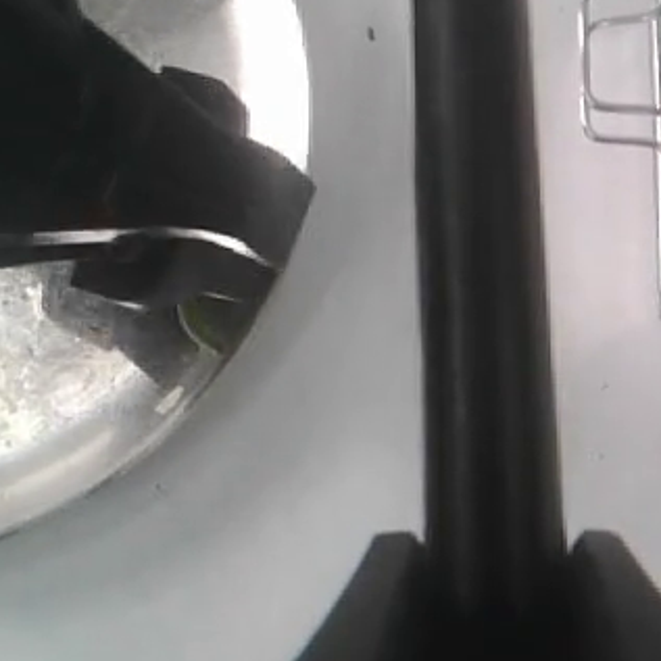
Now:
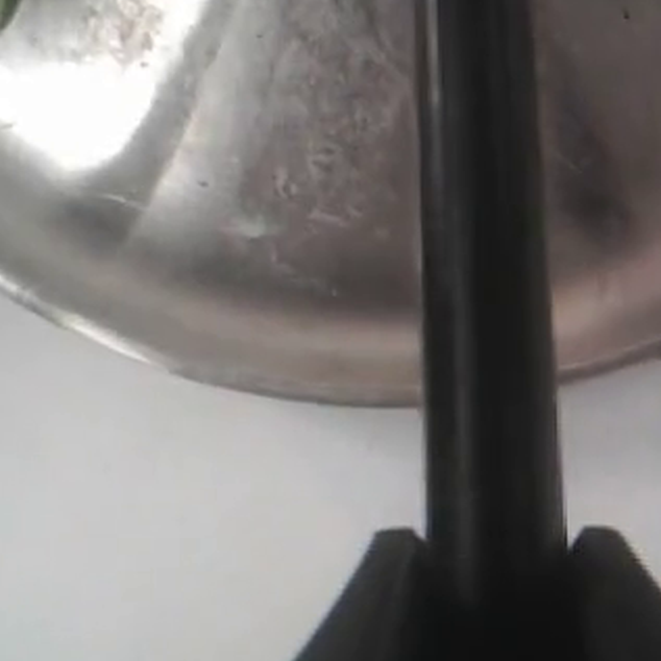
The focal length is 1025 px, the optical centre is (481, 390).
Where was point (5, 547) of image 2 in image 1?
out of view
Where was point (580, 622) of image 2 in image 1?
on the gripper
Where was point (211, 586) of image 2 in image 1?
out of view
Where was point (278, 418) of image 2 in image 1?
out of view
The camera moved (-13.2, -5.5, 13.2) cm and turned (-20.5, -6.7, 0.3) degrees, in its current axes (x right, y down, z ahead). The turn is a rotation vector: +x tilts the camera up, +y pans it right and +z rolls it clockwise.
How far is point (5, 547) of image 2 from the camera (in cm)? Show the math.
Same point in image 1: out of view, so can't triangulate
Depth by eye ≈ 21.2 cm
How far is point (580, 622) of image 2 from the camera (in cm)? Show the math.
Same point in image 1: it moves with the camera, so can't triangulate
Depth by eye ≈ 10.0 cm
